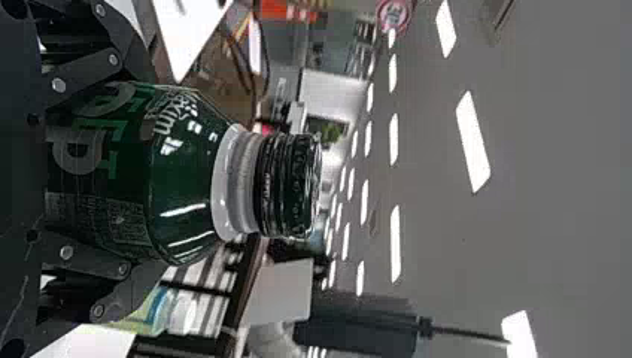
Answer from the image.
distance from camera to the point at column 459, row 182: 3634mm.
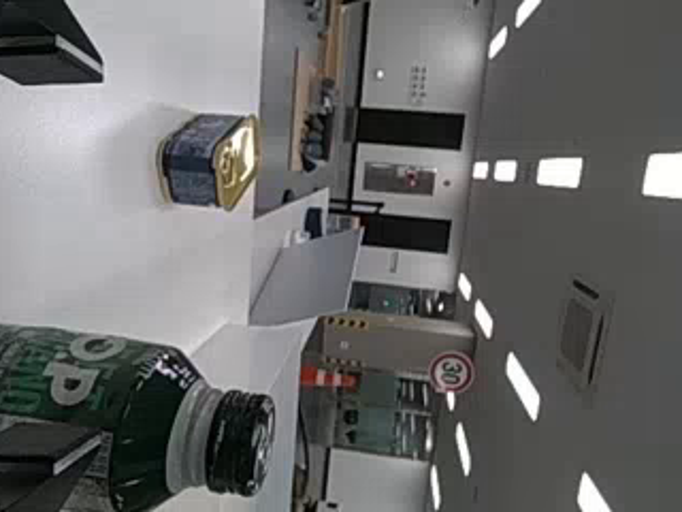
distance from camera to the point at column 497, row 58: 9553mm.
